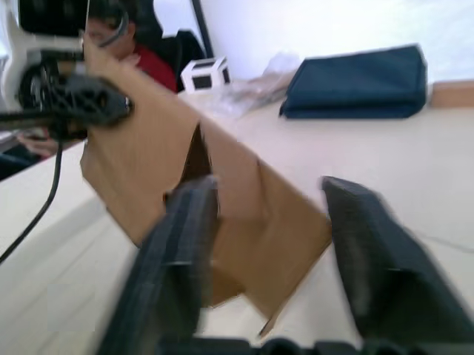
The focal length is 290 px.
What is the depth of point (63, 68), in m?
0.180
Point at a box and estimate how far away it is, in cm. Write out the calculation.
Location: (203, 74)
Edge pixels: (181, 78), (228, 70)
Size in pixels = sqrt((228 - 181)^2 + (78 - 70)^2) = 48 px
Real size ≈ 13.6 cm
Depth = focal length * real size / size in pixels = 290 * 13.6 / 48 = 82.2 cm
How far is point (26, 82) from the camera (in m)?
0.180
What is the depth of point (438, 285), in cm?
6.1
